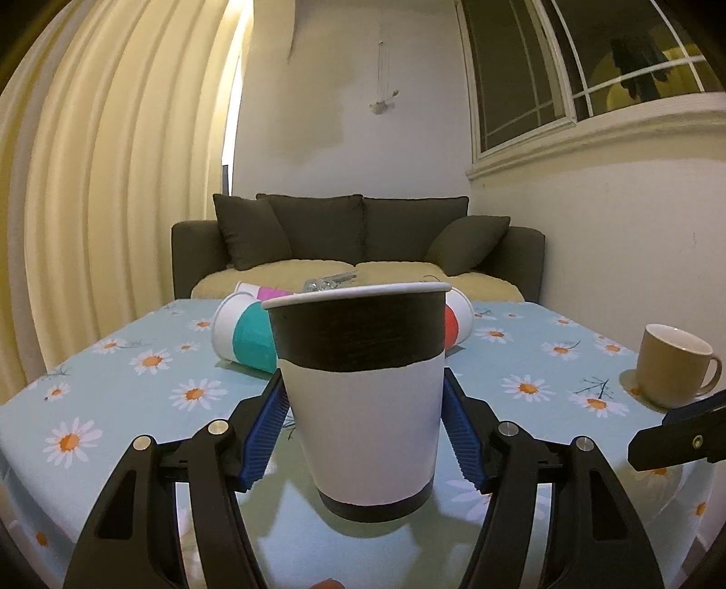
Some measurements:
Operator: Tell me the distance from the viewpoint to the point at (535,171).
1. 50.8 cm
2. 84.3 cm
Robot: 2
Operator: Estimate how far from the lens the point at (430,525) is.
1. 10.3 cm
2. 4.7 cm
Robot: 1
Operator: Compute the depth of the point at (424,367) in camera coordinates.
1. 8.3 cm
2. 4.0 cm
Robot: 1
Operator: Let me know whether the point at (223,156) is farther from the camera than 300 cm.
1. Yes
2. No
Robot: 2
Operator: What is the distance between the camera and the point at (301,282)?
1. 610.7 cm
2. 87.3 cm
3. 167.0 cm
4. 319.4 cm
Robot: 2
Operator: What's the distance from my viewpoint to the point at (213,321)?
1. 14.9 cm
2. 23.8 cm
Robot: 2
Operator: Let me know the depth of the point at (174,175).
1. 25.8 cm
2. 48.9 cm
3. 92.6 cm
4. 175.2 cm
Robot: 3
